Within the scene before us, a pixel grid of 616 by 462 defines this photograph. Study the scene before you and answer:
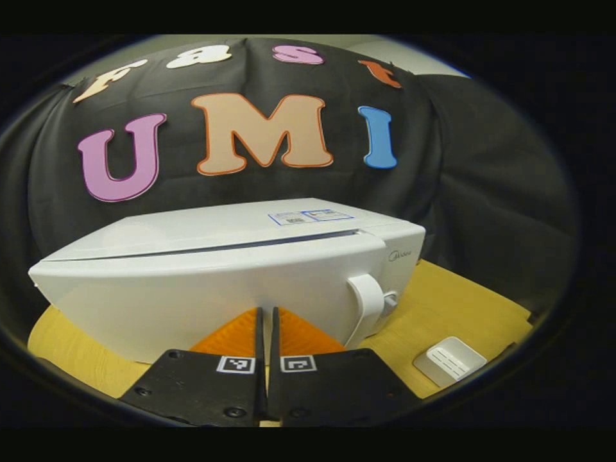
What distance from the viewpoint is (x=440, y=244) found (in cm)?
74.7

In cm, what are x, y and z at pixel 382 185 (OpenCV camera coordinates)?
(24.3, -16.2, 61.7)

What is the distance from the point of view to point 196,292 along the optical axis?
110 millimetres

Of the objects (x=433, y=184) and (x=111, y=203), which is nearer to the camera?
(x=111, y=203)

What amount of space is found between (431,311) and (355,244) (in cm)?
33.5

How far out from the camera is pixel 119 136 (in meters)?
0.297

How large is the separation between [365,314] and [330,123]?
0.559 metres

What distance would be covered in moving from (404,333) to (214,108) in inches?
26.37

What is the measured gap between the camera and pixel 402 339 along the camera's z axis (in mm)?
269

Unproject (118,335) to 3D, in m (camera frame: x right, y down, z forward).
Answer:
(-0.168, 0.114, 0.102)

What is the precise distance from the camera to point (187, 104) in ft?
1.140

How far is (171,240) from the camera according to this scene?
142 mm

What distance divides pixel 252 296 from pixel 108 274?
103mm

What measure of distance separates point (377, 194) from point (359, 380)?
631mm

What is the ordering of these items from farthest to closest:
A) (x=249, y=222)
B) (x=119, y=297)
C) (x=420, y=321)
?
(x=420, y=321)
(x=249, y=222)
(x=119, y=297)

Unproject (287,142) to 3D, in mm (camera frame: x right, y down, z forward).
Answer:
(-45, -259, 484)

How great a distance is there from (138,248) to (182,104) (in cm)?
46.7

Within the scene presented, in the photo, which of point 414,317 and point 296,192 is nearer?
point 414,317

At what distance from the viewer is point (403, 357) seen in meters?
0.229

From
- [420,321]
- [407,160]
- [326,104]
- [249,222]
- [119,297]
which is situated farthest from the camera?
[407,160]

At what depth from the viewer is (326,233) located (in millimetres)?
168

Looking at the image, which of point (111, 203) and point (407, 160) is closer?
point (111, 203)

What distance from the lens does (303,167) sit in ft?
1.730
